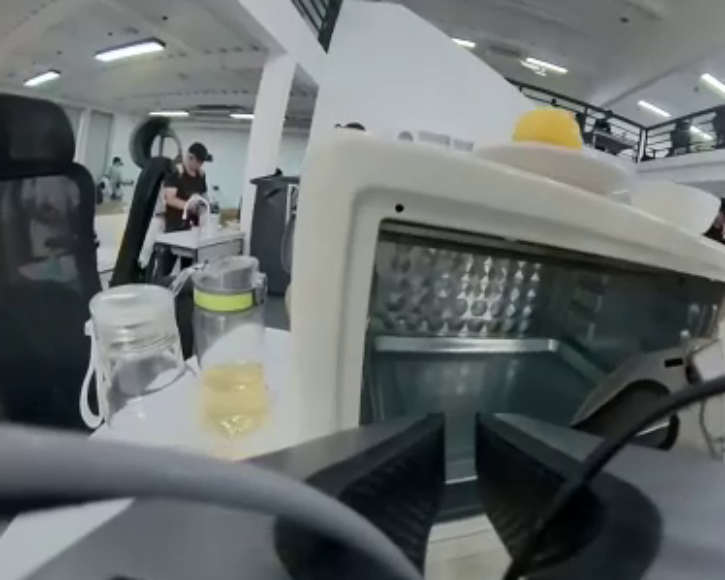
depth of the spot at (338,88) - 335.2 cm
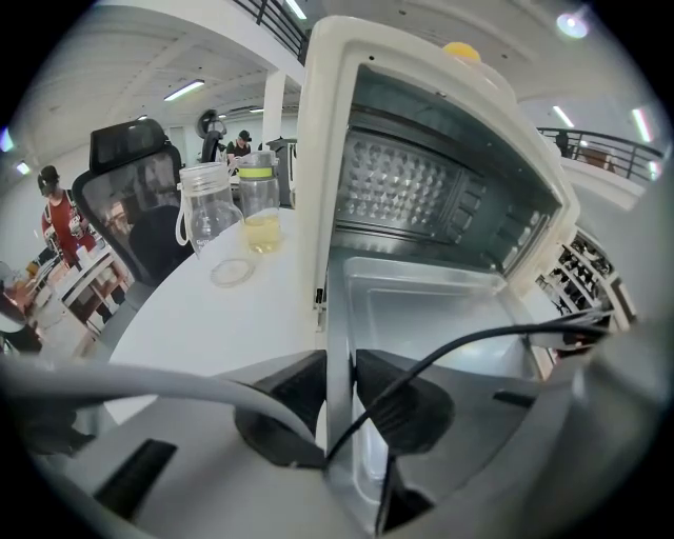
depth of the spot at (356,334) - 13.0 cm
